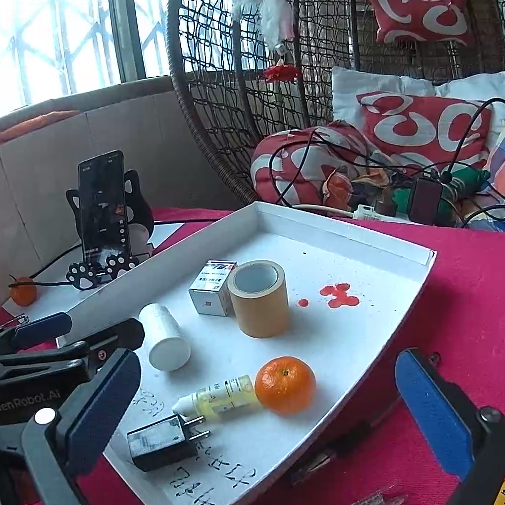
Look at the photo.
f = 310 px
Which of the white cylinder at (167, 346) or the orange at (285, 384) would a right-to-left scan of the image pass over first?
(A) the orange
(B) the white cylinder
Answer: A
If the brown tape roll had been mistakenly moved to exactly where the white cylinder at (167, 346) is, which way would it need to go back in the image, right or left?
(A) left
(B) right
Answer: B
